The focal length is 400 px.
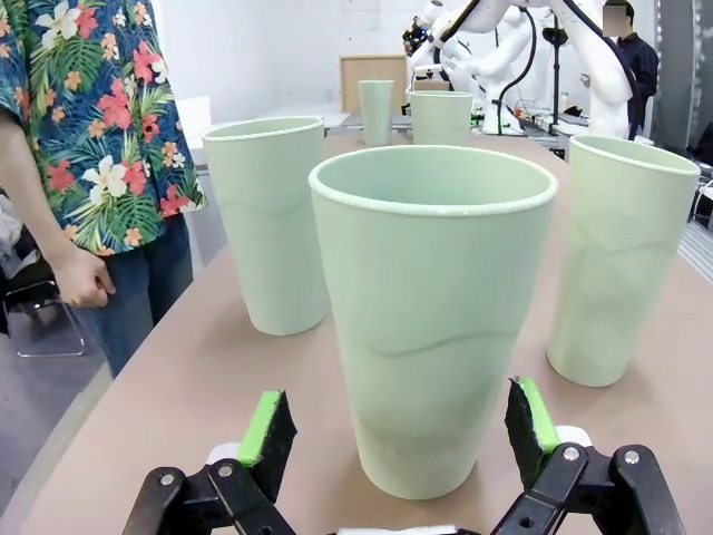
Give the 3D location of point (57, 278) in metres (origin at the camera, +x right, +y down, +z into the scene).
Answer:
(-0.512, 0.002, 0.552)

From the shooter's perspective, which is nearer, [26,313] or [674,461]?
[674,461]

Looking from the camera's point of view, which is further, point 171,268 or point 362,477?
point 171,268

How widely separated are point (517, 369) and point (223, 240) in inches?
87.77

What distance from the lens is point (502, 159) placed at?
161 millimetres

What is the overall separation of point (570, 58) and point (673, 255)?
3.75 metres

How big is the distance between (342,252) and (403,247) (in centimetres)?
2.3

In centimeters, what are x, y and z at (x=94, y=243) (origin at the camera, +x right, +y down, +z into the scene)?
(-44.3, -5.6, 57.4)

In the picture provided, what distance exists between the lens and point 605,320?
0.22 metres

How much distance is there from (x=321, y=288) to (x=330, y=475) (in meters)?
0.16

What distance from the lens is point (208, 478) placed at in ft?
0.29

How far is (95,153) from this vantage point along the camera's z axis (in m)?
0.54

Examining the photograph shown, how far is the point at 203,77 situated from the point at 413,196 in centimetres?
240.1

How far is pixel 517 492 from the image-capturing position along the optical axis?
0.624 feet

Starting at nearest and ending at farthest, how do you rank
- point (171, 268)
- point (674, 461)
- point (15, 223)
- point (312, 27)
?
1. point (674, 461)
2. point (171, 268)
3. point (15, 223)
4. point (312, 27)

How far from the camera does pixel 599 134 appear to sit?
878 mm

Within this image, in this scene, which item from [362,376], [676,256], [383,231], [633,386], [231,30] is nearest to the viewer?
[383,231]

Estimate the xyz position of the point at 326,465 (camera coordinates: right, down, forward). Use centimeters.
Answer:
(-1.9, 10.9, 21.7)

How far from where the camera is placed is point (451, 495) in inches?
7.64

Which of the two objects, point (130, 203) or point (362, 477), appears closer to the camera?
point (362, 477)

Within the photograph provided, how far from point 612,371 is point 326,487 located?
20.7cm

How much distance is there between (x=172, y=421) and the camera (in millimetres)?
243

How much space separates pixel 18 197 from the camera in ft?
1.46
